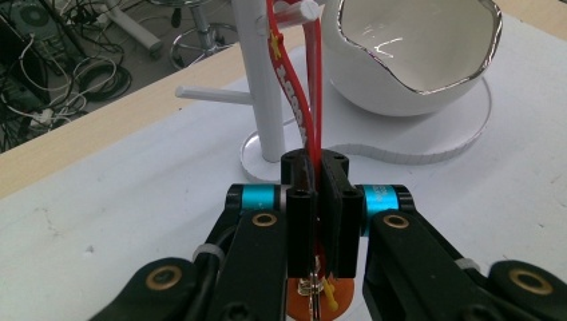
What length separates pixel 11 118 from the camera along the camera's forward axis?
114.6 centimetres

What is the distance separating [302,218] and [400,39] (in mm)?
251

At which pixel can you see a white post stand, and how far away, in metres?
(258, 86), 0.172 metres

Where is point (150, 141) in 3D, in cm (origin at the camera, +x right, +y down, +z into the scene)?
(-12.8, -1.9, 27.7)

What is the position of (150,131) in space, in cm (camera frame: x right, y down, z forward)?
(-13.1, -2.8, 28.3)

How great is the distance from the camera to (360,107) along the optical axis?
0.247 m

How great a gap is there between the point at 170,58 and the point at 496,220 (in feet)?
4.089

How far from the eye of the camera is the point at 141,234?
22.7 centimetres

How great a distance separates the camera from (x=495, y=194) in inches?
9.13

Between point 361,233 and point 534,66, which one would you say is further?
point 534,66

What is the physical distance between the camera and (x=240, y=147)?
26.7 centimetres

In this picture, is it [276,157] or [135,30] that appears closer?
[276,157]

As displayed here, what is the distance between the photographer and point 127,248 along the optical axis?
22.2cm

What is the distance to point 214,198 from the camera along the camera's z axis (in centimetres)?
24.1

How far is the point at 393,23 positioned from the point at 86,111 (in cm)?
128.6

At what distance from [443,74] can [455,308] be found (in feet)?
0.805

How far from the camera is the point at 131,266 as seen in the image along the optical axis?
21.4 centimetres

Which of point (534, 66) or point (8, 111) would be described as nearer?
point (534, 66)

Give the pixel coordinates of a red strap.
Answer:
(298, 100)
